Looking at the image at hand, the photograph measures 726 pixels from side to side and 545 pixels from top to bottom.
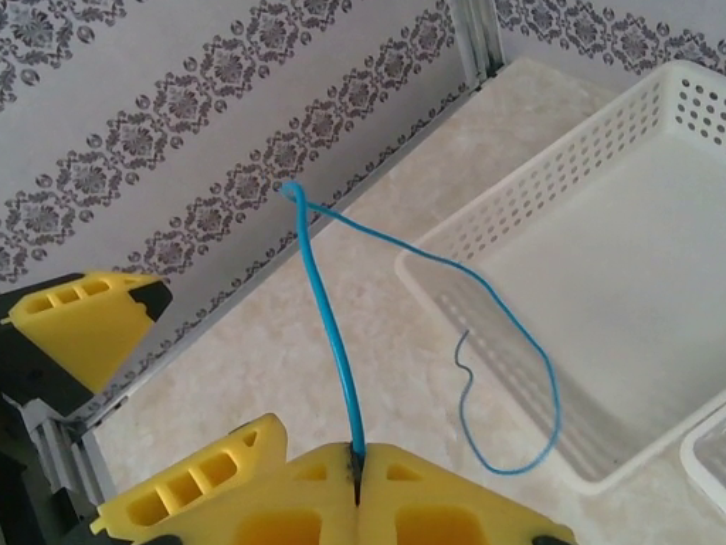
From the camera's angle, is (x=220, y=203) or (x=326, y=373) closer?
(x=326, y=373)

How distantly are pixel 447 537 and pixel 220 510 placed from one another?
0.096 feet

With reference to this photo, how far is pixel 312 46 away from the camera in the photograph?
61.3 centimetres

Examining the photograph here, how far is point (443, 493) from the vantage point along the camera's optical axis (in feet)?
0.243

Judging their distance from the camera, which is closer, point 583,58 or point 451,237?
point 451,237

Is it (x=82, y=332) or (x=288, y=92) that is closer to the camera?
(x=82, y=332)

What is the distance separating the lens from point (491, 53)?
0.742 metres

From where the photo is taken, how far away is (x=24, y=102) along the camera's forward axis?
1.557 ft

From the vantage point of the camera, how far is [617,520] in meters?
0.418

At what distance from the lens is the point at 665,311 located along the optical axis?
0.484 m

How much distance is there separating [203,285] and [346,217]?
7.97 inches

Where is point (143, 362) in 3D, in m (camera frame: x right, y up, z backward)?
(-0.282, -0.116, -0.716)

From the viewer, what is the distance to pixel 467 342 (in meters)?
0.445

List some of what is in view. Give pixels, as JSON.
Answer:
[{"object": "blue cable", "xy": [322, 314]}]

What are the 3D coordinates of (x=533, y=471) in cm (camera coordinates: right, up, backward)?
(13.9, -16.2, -45.6)

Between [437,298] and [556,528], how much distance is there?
0.502m

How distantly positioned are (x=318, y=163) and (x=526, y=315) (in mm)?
330

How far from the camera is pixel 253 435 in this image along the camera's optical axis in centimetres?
18.8
